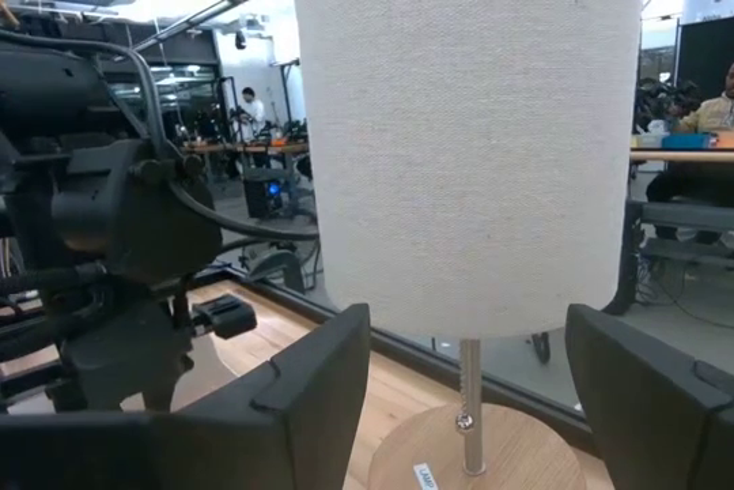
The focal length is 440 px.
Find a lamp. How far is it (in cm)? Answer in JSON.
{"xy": [470, 123], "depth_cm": 17.4}
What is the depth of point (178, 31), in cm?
444.8
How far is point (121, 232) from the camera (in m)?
0.219
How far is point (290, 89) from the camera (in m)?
4.750
